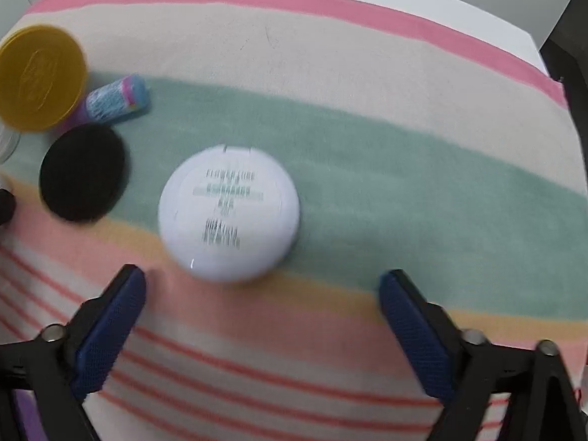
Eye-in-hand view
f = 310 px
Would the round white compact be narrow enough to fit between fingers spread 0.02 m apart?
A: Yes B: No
B
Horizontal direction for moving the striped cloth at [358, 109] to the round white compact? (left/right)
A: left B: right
A
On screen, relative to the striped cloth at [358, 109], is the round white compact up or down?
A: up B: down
B
